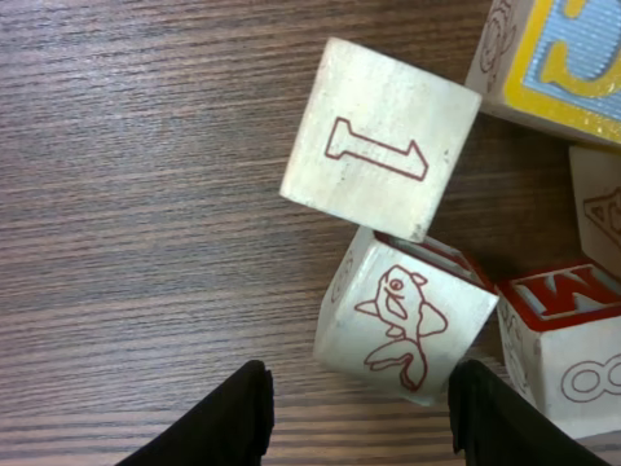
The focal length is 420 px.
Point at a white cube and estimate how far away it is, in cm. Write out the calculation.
Position in the image: (388, 114)
Edge pixels: (351, 220), (406, 65)
Apparent size = √((406 - 351)² + (220 - 65)²) = 164 px
Real size ≈ 2.9 cm
Distance from the camera = focal length · real size / apparent size = 420 · 2.9 / 164 = 7.4 cm
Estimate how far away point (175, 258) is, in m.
0.114
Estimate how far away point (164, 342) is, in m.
0.121
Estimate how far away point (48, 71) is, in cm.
10.0
